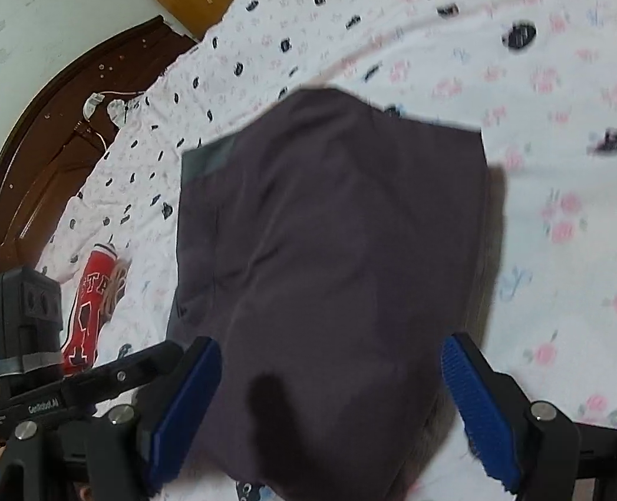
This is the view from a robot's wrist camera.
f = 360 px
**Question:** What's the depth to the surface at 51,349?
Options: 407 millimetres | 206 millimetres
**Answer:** 206 millimetres

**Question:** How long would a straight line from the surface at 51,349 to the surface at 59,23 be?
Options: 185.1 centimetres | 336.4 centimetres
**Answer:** 185.1 centimetres

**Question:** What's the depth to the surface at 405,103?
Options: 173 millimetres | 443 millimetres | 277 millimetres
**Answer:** 277 millimetres

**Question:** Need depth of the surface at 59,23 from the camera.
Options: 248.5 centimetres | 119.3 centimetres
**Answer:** 119.3 centimetres

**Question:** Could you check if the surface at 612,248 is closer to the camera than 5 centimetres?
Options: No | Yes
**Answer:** No

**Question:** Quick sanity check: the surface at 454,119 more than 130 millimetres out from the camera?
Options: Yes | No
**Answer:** Yes

